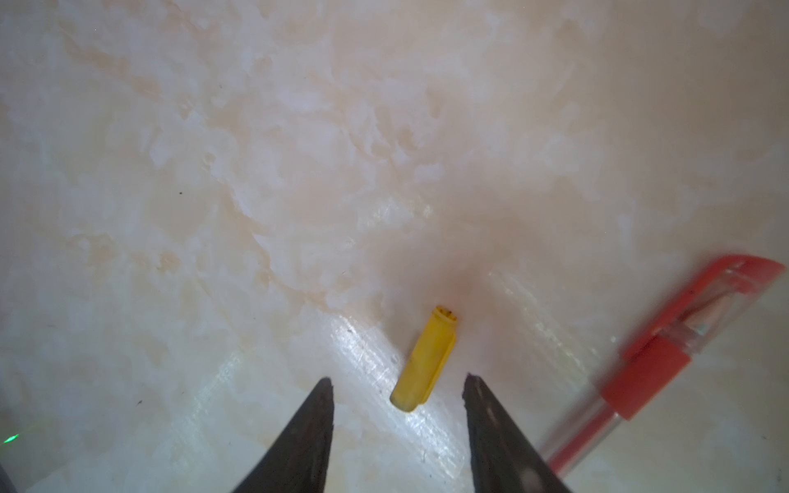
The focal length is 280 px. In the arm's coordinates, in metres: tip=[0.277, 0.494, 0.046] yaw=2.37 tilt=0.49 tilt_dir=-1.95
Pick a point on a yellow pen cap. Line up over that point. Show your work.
Yellow pen cap: pixel (427, 362)
Going straight down, the gripper lands at: (409, 363)
Offset right in the image ≈ 0.008 m
Offset up in the image ≈ 0.002 m
Image right, in the arm's axes = (cos(yaw), sin(yaw)) = (cos(2.37), sin(2.37)) = (-0.717, 0.697)
Image up, in the arm's axes = (-sin(yaw), cos(yaw)) = (-0.697, -0.717)
Move = offset right × image right + offset up × image up = 0.008 × (-0.717, 0.697) + 0.002 × (-0.697, -0.717) = (-0.007, 0.004) m
Goal = tip + move = (0.277, 0.494) + (-0.007, 0.004) = (0.270, 0.498) m
Length of the move = √((-0.007)² + 0.004²) = 0.008 m
Lined up before the move (within 0.02 m)? 0.008 < 0.02, so yes
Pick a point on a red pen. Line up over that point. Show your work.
Red pen: pixel (661, 367)
Going straight down, the gripper lands at: (409, 363)
Offset right in the image ≈ 0.092 m
Offset up in the image ≈ 0.007 m
Image right, in the arm's axes = (cos(yaw), sin(yaw)) = (cos(2.37), sin(2.37)) = (-0.717, 0.697)
Image up, in the arm's axes = (-sin(yaw), cos(yaw)) = (-0.697, -0.717)
Move = offset right × image right + offset up × image up = 0.092 × (-0.717, 0.697) + 0.007 × (-0.697, -0.717) = (-0.071, 0.059) m
Goal = tip + move = (0.277, 0.494) + (-0.071, 0.059) = (0.206, 0.553) m
Length of the move = √((-0.071)² + 0.059²) = 0.092 m
Lined up before the move (within 0.02 m)? 0.092 ≥ 0.02, so no
